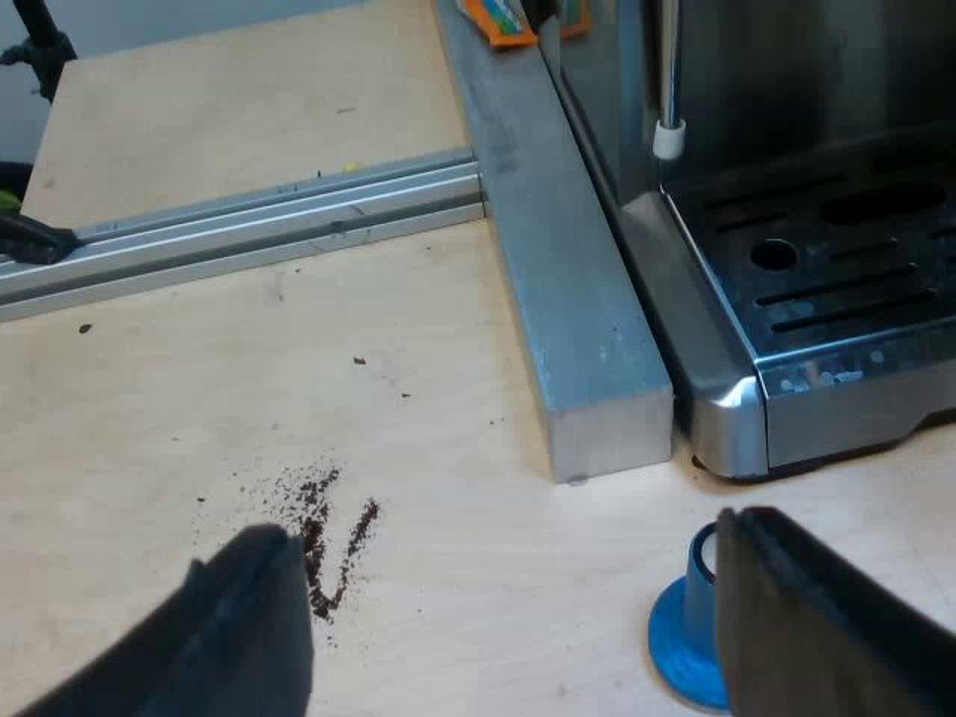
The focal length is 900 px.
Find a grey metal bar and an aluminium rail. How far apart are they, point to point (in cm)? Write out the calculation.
Grey metal bar: at (575, 284), depth: about 39.6 cm
Aluminium rail: at (256, 226), depth: about 49.5 cm
Offset across the image: about 17.0 cm
Depth offset = 49.5 - 39.6 = 9.9 cm
Straight-line distance = sqrt(offset across the image^2 + depth offset^2) = sqrt(17.0^2 + 9.9^2) = 19.7 cm
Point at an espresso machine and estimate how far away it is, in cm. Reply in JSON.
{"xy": [808, 269], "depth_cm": 37.5}
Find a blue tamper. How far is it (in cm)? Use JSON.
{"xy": [692, 635], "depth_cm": 30.5}
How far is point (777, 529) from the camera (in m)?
0.098
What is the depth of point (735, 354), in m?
0.351
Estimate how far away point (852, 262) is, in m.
0.375
